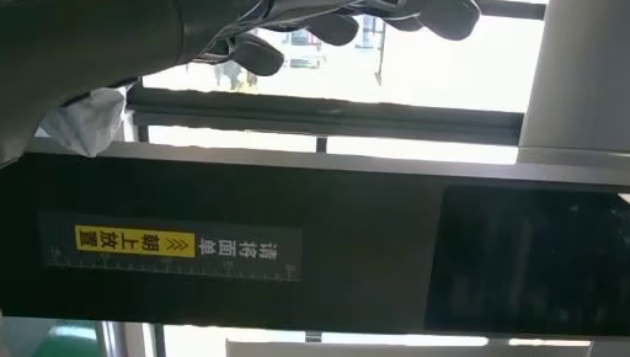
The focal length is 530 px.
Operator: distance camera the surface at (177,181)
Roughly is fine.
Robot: 409 millimetres.
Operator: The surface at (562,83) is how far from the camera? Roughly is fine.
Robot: 2387 millimetres.
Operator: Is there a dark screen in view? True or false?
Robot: True.
